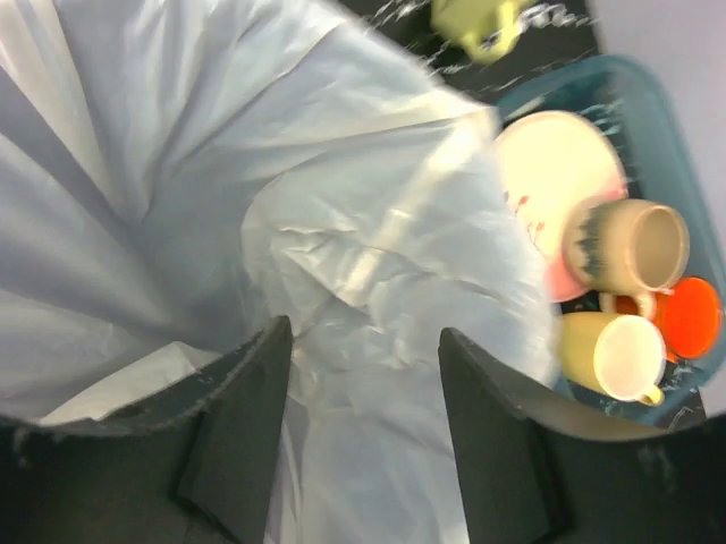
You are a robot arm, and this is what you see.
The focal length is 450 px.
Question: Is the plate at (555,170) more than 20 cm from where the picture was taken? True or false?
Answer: true

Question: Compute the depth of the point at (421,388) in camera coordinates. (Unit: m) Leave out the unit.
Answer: 0.212

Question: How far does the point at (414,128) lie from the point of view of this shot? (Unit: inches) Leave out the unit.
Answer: 6.7

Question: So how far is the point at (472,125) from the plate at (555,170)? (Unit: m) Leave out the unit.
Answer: 0.370

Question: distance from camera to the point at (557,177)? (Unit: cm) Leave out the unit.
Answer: 49.3

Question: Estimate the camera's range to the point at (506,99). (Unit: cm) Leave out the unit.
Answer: 39.9

